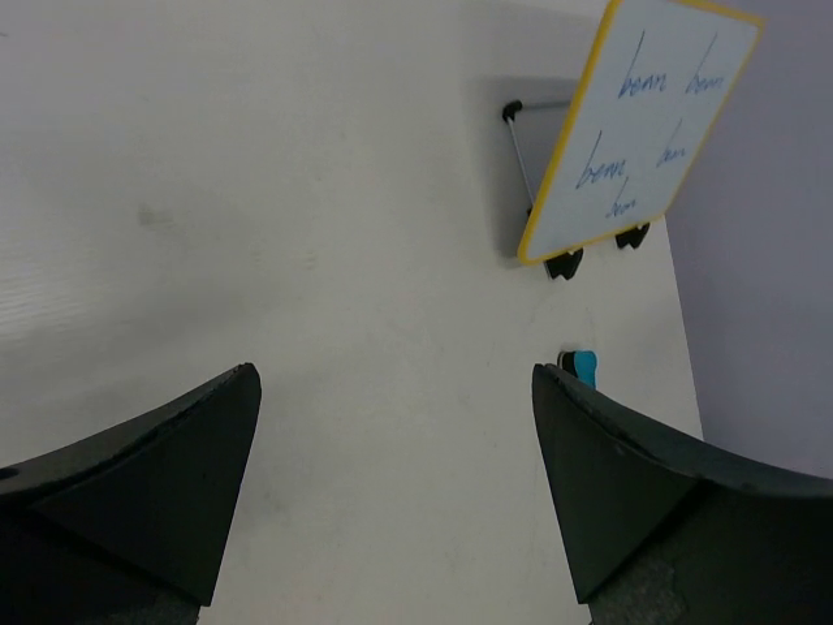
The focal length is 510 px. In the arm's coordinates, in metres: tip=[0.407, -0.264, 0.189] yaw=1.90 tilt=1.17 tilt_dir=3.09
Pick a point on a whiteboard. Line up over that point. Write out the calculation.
Whiteboard: pixel (667, 61)
Where the gripper would land: (202, 382)
Offset right in the picture ~ 0.290 m
Offset up in the picture ~ 0.251 m
Picture right, in the arm's axes = (cos(yaw), sin(yaw)) = (cos(1.90), sin(1.90)) = (-0.323, 0.946)
Picture up, in the arm's axes = (-sin(yaw), cos(yaw)) = (-0.946, -0.323)
Move = offset right * picture right + offset up * picture up = 0.290 * (-0.323, 0.946) + 0.251 * (-0.946, -0.323) = (-0.331, 0.193) m
New position = tip + move = (0.407, -0.264) + (-0.331, 0.193) = (0.076, -0.071) m
Distance to move = sqrt((-0.331)**2 + 0.193**2) = 0.383 m
Lined up before moving (within 0.02 m)? 0.383 >= 0.02, so no
